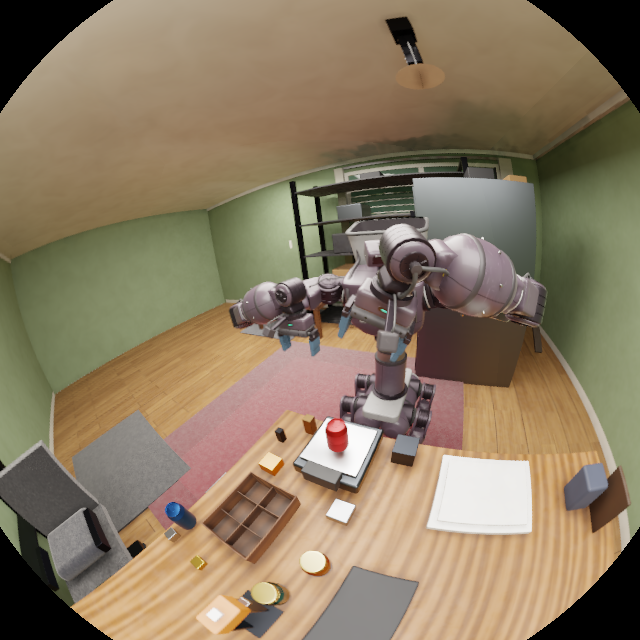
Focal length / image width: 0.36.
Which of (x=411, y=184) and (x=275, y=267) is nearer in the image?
(x=411, y=184)

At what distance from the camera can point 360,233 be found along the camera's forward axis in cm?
85.7

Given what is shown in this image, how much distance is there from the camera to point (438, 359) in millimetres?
1898

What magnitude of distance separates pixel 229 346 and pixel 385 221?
3003 mm

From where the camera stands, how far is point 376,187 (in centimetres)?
298.3

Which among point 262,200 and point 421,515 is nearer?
point 421,515

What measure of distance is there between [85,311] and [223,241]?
11.922 ft

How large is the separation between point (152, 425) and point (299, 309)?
2.264 metres

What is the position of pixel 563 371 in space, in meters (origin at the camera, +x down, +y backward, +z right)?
(0.577, -1.475, 2.727)

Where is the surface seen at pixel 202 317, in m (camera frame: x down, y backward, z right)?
(-0.059, -4.950, -2.780)

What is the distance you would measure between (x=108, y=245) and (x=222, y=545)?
5.167 m

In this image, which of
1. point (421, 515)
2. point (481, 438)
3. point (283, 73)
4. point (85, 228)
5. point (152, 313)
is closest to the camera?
point (421, 515)

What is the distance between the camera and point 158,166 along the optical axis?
1.744 metres

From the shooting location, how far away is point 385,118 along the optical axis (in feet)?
5.346

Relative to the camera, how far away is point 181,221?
4.436 meters

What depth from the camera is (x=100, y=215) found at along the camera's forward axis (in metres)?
2.245

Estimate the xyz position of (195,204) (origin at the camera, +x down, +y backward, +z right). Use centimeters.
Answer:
(-259.0, -417.4, -279.2)

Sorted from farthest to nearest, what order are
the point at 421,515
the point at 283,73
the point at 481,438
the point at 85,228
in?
the point at 85,228, the point at 481,438, the point at 283,73, the point at 421,515

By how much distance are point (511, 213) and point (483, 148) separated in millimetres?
2022

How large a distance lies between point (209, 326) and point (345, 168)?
3.873m

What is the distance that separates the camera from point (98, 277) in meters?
2.912

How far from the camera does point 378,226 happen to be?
3.294 feet

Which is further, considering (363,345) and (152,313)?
(152,313)
